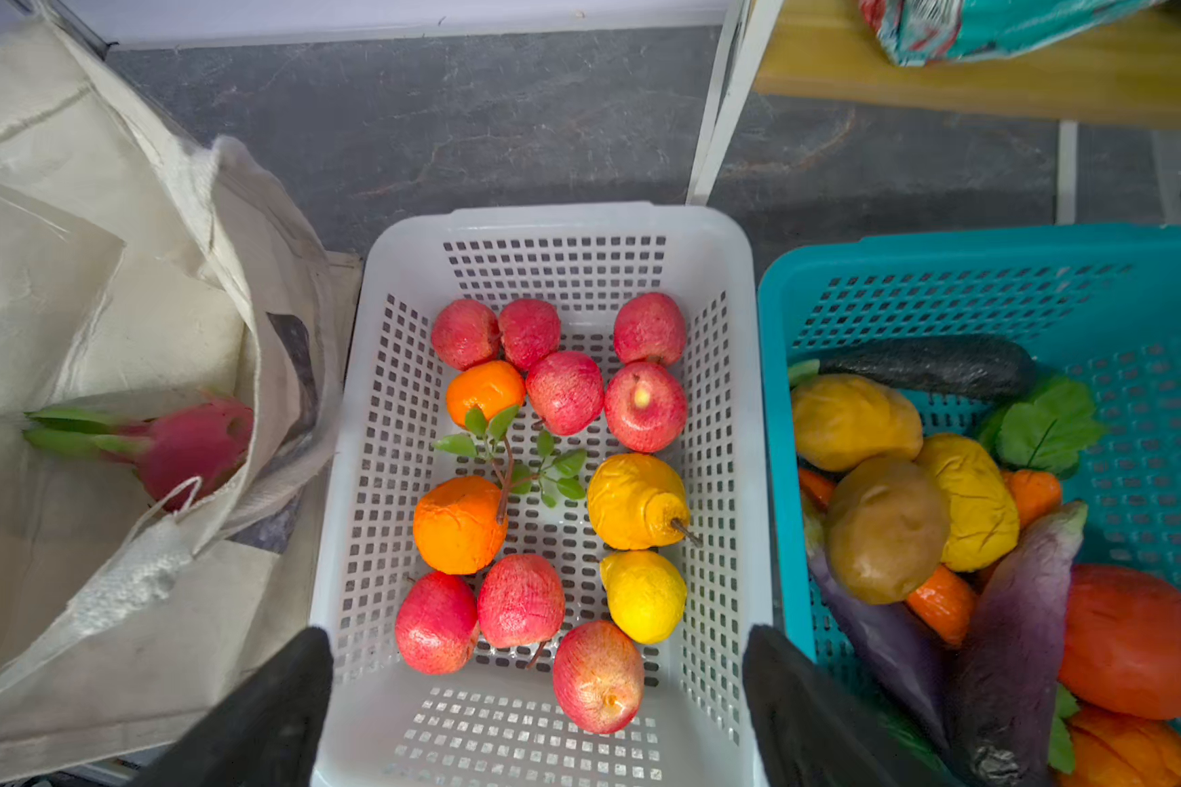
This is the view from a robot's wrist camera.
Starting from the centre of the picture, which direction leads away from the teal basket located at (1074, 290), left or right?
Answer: Left
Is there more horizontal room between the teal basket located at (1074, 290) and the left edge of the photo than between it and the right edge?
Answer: Yes
